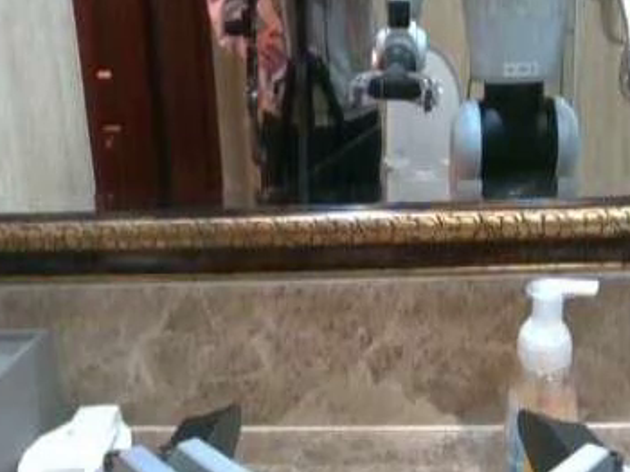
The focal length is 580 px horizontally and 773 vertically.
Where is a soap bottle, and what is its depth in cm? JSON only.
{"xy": [542, 386], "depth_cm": 34.5}
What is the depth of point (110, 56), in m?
1.349
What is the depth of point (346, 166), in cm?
119.0
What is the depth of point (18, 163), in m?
0.728
